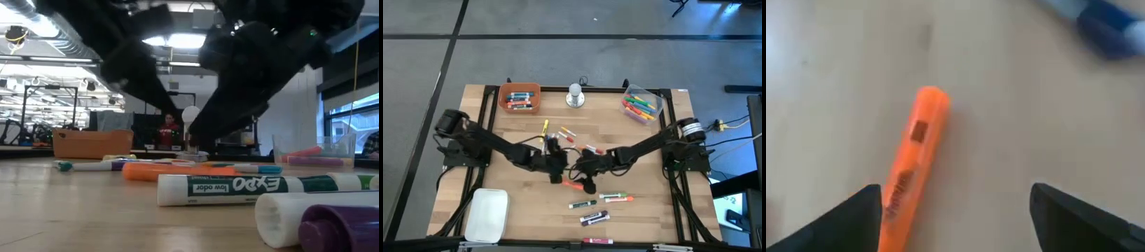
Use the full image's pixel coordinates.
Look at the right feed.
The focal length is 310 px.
> How far does the TCP still need to travel forward to reach the level of the orange marker at <905, 194>?
roughly 3.3 cm
> In this wrist-cam shot, is the orange marker at <905, 194> right of the fingers? Yes or no?
no
